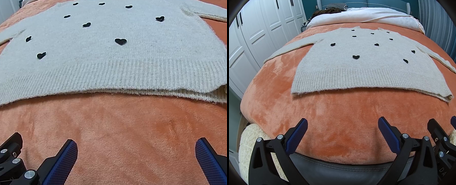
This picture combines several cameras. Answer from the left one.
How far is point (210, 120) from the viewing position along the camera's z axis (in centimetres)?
15.7

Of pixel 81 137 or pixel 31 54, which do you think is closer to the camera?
pixel 81 137

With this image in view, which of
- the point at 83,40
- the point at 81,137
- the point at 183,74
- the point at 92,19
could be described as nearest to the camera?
the point at 81,137

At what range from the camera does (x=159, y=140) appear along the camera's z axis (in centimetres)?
15.5

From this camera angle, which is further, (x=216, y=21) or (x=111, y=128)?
(x=216, y=21)

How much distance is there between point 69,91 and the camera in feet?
0.701

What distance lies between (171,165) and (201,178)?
35mm

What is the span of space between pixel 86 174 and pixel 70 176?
0.058ft

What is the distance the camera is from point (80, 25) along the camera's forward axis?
363 millimetres

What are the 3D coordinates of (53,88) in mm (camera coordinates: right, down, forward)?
(-90, -6, 222)

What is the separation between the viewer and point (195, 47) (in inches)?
9.33

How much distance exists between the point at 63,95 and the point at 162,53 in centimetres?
16.4

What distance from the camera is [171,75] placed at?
7.86 inches

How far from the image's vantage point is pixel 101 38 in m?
0.296

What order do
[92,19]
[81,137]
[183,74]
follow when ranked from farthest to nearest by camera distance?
1. [92,19]
2. [183,74]
3. [81,137]

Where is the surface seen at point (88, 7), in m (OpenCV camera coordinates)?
(-0.090, -0.278, 0.464)

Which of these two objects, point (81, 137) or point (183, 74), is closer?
point (81, 137)

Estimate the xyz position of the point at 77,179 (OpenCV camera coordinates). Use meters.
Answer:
(-0.040, 0.087, 0.140)

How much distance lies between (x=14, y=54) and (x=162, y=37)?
1.134 ft

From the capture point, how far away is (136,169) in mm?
139

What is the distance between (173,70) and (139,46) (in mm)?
84

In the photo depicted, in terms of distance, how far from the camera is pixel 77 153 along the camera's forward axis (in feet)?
0.388

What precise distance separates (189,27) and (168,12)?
0.096 m
